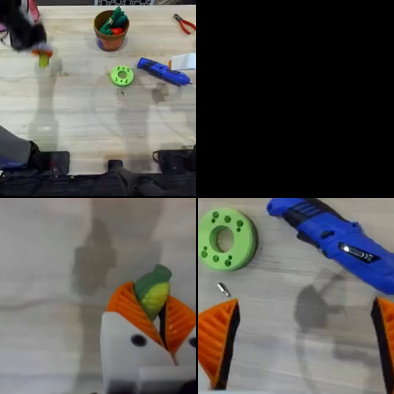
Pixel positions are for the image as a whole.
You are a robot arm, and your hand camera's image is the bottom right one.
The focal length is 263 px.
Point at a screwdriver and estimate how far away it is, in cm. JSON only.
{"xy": [341, 240], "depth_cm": 31.2}
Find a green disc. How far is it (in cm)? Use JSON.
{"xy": [227, 237], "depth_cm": 38.5}
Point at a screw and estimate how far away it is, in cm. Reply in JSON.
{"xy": [224, 290], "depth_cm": 39.1}
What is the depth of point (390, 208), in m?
0.34
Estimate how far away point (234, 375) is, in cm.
39.9
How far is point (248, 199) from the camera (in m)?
0.38
